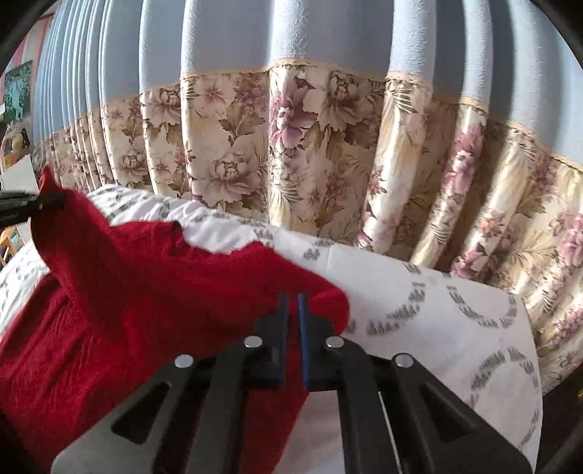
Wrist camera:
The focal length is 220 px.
**Question:** Tell me how far into the scene the spot at pixel column 380, row 211 sits, measured from the camera.
**Answer:** About 14.2 inches.

**Question:** Tell me how far into the scene the spot at pixel column 296, row 98 sits, measured from the camera.
**Answer:** About 11.9 inches.

**Question:** Tell me how far into the scene the spot at pixel column 329, row 88 sits, measured from the camera.
**Answer:** About 12.3 inches.

**Question:** Tell me how far into the scene the spot at pixel column 315, row 423 sits, measured from the camera.
**Answer:** About 5.3 inches.

